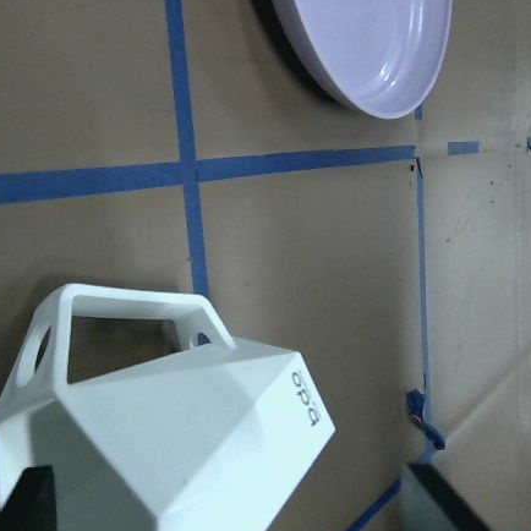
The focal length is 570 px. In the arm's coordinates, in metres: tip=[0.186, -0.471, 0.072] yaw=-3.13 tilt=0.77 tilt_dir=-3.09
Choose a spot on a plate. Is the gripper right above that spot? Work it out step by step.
Plate: pixel (367, 33)
Going straight down, the gripper lands at: (226, 470)
Error right in the image ≈ 0.208 m
Error up in the image ≈ 0.186 m
Image right, in the arm's axes = (cos(yaw), sin(yaw)) = (cos(-3.13), sin(-3.13)) = (-1.000, -0.012)
Image up, in the arm's axes = (-sin(yaw), cos(yaw)) = (0.012, -1.000)
Move = error right × image right + error up × image up = 0.208 × (-1.000, -0.012) + 0.186 × (0.012, -1.000) = (-0.206, -0.188) m
New position = tip + move = (0.186, -0.471) + (-0.206, -0.188) = (-0.020, -0.659) m
Distance to move = √((-0.206)² + (-0.188)²) = 0.279 m
Lined up (within 0.02 m)? 0.279 ≥ 0.02, so no
